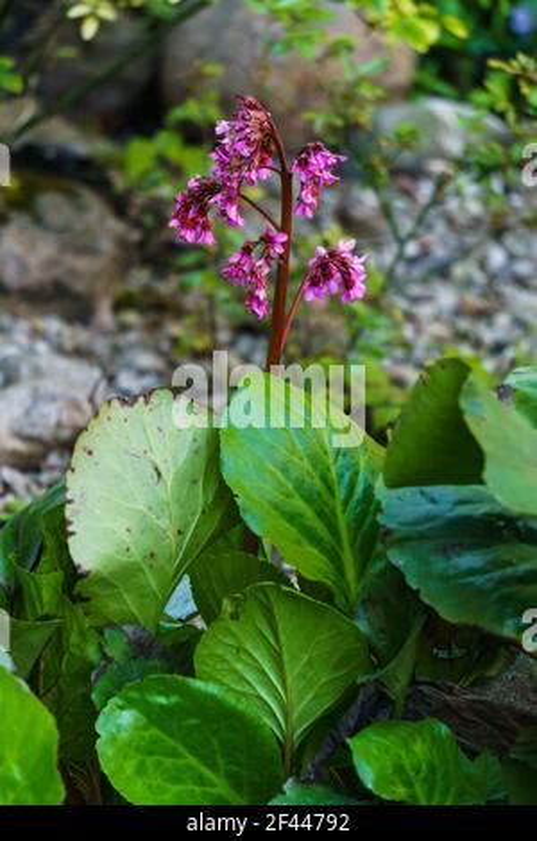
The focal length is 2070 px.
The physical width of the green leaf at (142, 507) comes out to 0.4 feet.
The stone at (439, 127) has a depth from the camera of 12.9 feet.
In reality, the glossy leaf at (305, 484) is 0.3 feet wide.
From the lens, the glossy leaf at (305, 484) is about 4.7 feet away.
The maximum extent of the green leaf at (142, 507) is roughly 0.5 feet.
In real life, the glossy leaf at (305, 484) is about 0.5 feet long.
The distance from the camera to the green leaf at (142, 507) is 4.7 feet.
